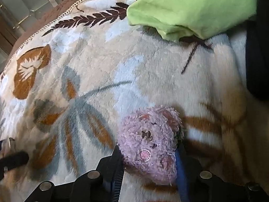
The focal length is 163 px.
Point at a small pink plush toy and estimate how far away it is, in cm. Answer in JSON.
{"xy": [150, 144], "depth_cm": 9.9}
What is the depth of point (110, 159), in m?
0.092
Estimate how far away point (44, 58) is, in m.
0.221
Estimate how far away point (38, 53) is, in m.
0.241
